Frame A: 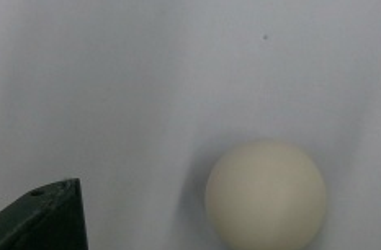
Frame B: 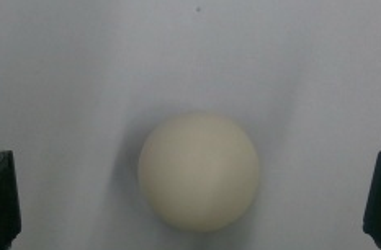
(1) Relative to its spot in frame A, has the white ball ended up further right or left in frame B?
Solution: left
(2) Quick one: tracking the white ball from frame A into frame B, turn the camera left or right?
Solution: left
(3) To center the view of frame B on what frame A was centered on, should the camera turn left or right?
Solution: left
